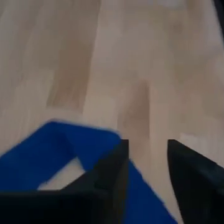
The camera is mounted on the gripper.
**Question:** Q: how far are the fingertips from the strip at pixel (53, 155)?
**Answer:** My estimate: 14 centimeters.

